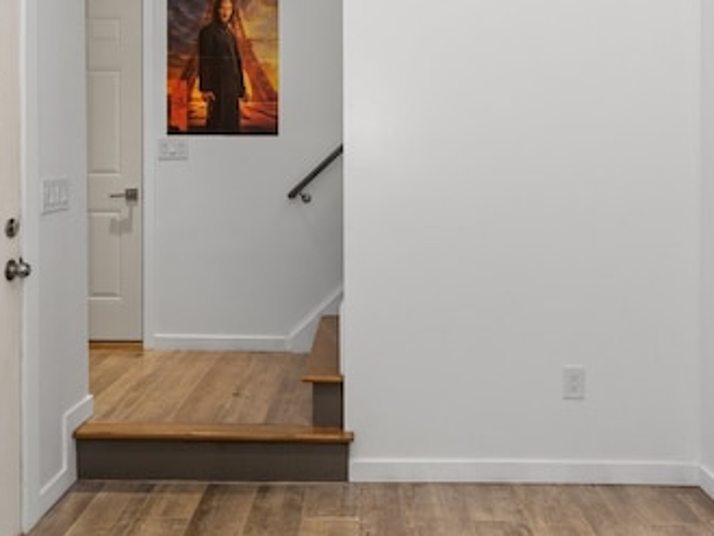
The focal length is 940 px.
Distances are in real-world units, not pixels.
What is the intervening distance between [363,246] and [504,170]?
611mm

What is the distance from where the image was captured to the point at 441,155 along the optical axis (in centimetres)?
359

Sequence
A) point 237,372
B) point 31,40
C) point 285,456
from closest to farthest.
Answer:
point 31,40 → point 285,456 → point 237,372

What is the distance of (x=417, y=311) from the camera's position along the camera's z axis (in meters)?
3.63

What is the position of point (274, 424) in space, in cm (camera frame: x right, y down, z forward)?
(-34, 63, 382)

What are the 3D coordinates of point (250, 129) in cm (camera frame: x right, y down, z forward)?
(-61, -79, 534)

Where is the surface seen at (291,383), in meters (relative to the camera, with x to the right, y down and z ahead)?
(-0.32, 0.56, 4.57)

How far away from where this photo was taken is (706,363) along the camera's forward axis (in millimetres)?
3539

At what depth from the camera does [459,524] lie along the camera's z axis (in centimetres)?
323

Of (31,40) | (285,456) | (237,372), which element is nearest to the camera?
(31,40)

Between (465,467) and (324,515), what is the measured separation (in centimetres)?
65

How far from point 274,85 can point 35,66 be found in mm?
2346

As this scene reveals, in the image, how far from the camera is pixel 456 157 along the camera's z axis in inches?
141

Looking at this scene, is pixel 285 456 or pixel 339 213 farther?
pixel 339 213

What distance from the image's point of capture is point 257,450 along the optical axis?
365 cm

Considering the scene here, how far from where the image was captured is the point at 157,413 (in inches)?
156

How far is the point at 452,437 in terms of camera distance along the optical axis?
12.0 feet

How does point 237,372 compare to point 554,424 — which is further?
point 237,372

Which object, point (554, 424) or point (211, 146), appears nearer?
point (554, 424)

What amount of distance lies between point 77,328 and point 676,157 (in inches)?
93.3

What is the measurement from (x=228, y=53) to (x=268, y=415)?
2.31 m

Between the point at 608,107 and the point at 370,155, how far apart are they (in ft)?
3.02

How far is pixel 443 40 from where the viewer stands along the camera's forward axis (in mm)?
3561
